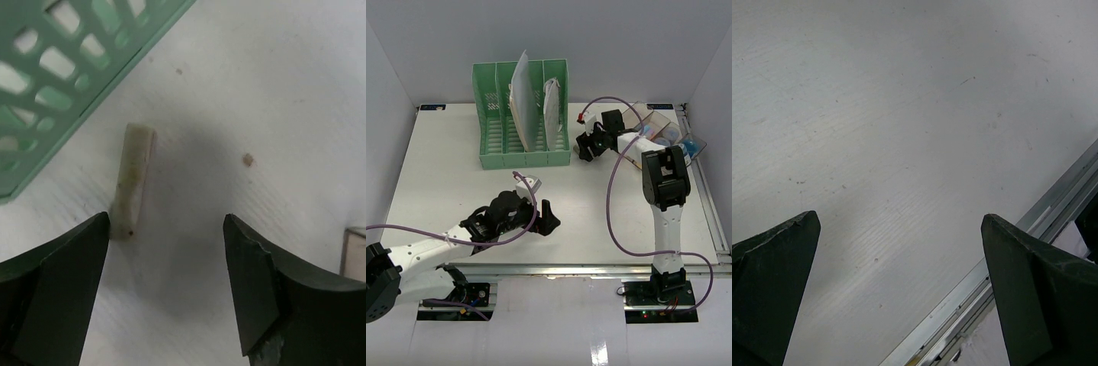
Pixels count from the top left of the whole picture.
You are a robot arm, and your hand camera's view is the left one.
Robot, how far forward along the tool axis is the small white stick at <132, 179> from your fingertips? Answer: approx. 0.8 cm
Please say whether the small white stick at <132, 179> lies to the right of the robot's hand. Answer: nope
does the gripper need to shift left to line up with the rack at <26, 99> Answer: yep
